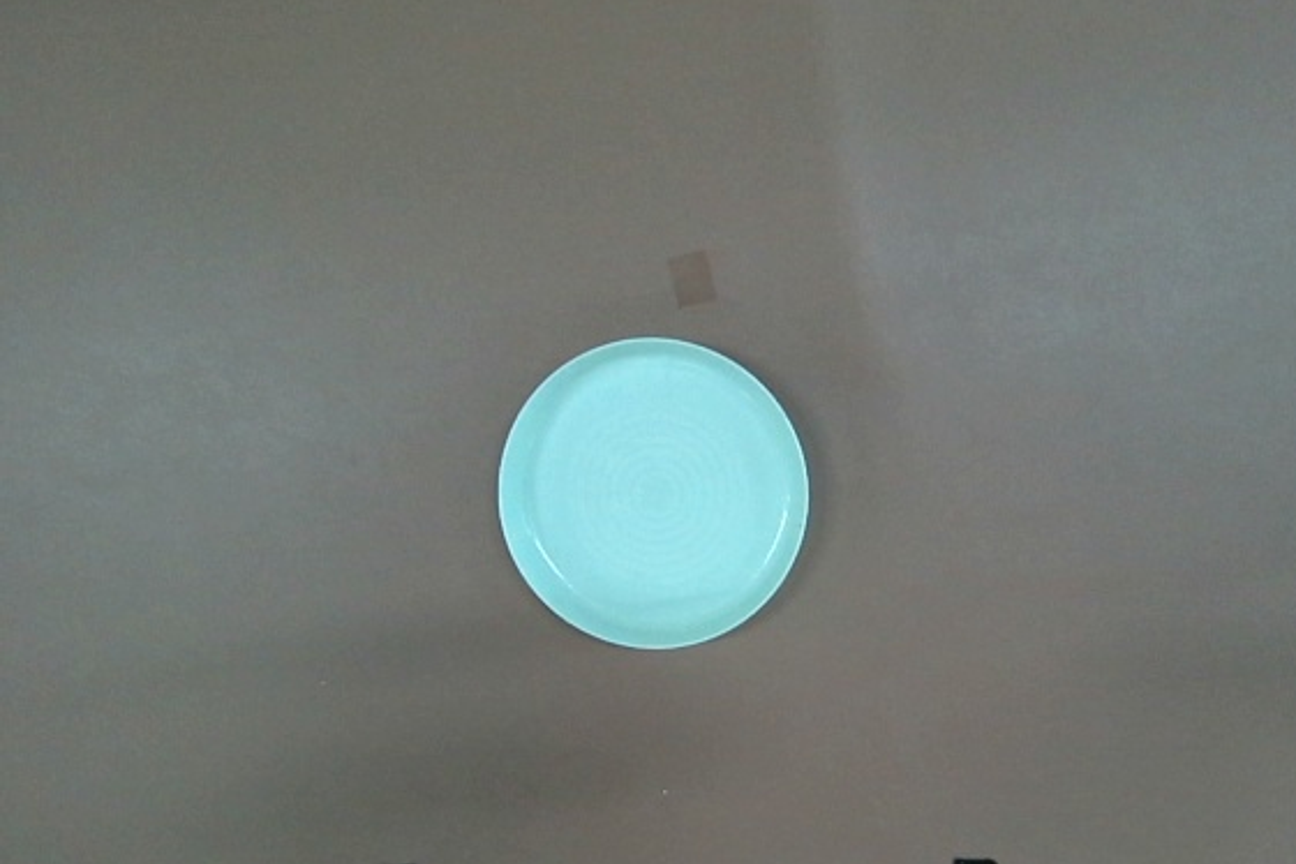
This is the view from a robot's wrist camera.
estimated width of the plate seen at (x=654, y=495): 19 centimeters
estimated depth of the plate seen at (x=654, y=495): 55 centimeters
